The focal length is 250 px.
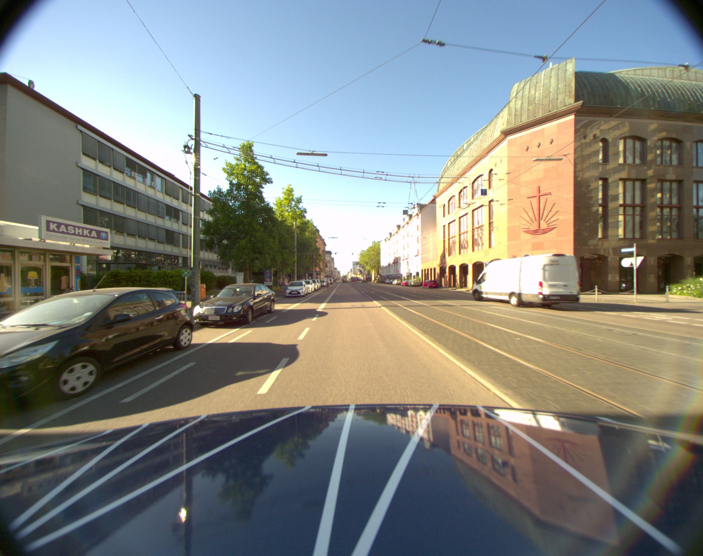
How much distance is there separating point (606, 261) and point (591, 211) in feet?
15.5

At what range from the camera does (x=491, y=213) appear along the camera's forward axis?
28076mm

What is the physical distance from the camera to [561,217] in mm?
21943

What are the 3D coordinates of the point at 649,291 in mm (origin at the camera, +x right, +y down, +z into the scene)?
(26745, 996, 22249)

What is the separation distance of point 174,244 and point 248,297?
32.0 m

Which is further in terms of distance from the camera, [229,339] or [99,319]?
[229,339]

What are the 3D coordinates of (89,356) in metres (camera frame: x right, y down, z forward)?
(-3.85, 1.10, 3.61)

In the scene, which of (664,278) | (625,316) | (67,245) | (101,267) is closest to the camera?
(625,316)

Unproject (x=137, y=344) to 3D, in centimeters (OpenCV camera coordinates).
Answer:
(-386, 113, 442)

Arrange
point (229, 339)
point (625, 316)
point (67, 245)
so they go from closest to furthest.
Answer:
point (229, 339), point (625, 316), point (67, 245)

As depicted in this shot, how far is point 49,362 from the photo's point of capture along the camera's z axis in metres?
3.21

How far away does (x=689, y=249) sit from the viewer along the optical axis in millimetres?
22615

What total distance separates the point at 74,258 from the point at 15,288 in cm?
279

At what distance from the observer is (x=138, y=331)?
14.9ft

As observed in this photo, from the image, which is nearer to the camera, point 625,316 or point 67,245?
point 625,316

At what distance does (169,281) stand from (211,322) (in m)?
12.4

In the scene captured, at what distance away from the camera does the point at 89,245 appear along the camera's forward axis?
12.3 m

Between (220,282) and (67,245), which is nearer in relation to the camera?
(67,245)

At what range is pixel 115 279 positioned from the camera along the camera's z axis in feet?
57.3

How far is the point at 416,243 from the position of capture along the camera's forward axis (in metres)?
56.3

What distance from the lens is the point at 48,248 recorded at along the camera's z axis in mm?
10485

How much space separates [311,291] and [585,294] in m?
22.4

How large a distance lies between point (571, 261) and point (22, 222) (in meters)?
34.4
